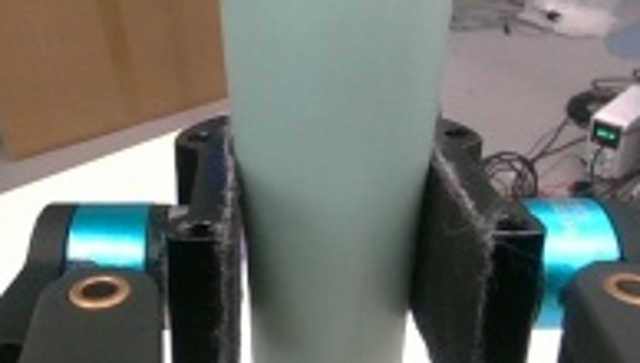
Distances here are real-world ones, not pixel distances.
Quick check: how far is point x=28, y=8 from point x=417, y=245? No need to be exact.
I get 195 centimetres.

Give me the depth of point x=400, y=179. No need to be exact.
9 centimetres.

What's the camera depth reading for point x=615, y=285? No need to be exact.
It's about 7 centimetres away.

